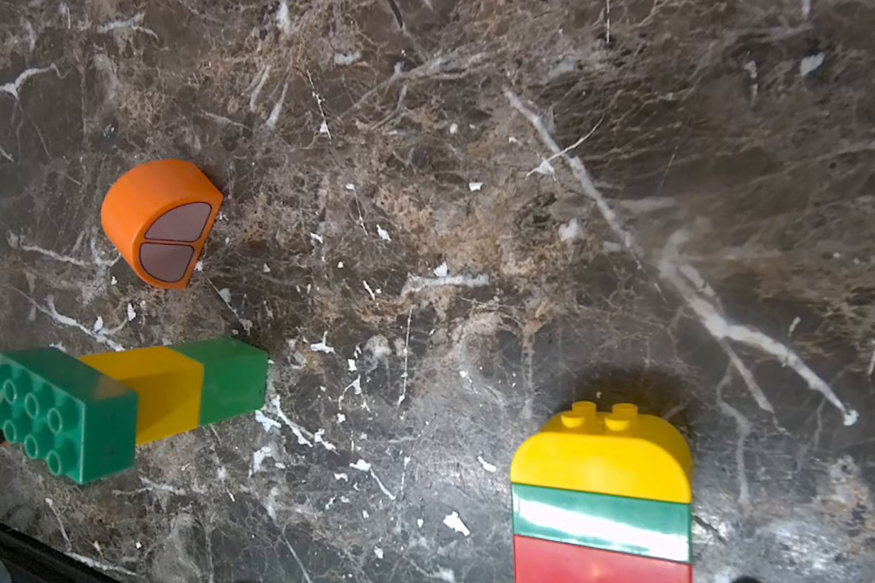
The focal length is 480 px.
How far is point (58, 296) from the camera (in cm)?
34.9
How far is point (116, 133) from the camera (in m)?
0.305
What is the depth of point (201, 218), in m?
0.268
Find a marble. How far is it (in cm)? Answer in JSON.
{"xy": [749, 172], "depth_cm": 16.7}
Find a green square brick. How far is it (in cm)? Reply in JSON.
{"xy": [234, 362], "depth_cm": 25.1}
